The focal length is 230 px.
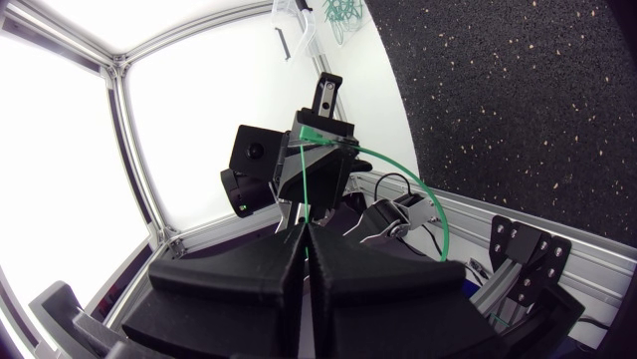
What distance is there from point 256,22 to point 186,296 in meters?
0.899

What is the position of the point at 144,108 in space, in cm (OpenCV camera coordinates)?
(-59.6, -21.7, 64.3)

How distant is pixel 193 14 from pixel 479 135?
2.885 feet

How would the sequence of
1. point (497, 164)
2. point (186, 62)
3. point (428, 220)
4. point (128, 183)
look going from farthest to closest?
point (186, 62), point (128, 183), point (428, 220), point (497, 164)

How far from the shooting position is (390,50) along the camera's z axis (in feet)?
1.347

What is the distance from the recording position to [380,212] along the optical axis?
441 mm

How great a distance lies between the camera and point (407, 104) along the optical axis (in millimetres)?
436

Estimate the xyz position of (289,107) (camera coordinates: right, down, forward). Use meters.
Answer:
(-0.071, -0.215, 0.779)

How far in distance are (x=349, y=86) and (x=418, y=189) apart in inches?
15.23

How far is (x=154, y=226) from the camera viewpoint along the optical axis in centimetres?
65.9

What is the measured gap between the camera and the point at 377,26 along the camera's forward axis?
0.409 m

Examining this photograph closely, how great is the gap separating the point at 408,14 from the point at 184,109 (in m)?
0.723

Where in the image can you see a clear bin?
(303, 29)

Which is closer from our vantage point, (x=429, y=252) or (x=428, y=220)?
(x=428, y=220)

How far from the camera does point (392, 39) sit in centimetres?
38.9

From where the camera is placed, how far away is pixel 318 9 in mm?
604

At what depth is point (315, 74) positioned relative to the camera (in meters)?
0.788

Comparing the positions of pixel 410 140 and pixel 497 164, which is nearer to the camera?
pixel 497 164
